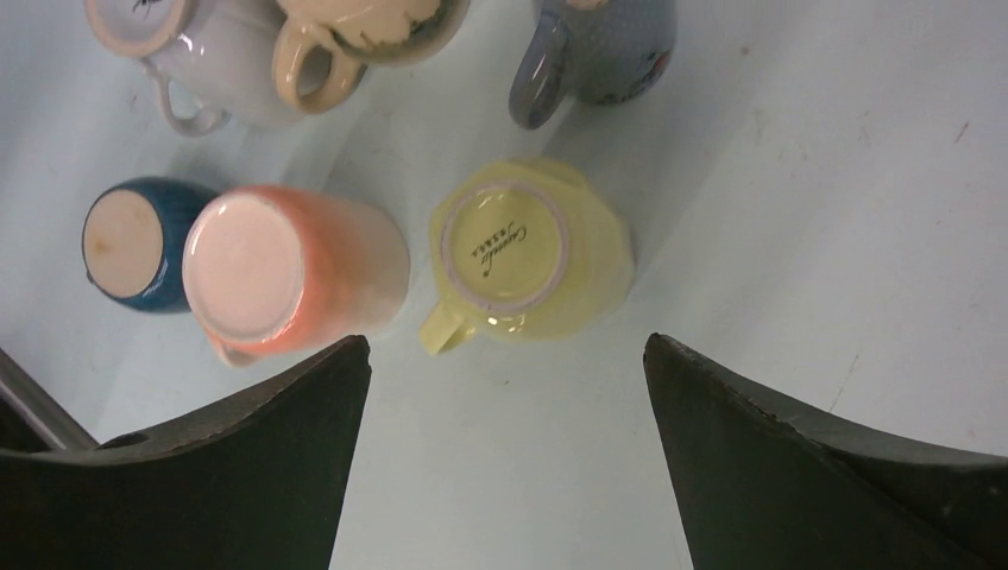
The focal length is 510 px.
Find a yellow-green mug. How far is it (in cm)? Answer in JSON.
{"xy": [530, 238], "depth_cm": 17.9}
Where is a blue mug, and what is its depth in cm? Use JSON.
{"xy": [603, 40], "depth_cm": 21.2}
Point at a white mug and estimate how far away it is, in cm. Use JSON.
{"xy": [201, 42], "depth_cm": 25.8}
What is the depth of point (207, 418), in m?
0.087
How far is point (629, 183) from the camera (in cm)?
27.5
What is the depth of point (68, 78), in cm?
38.9
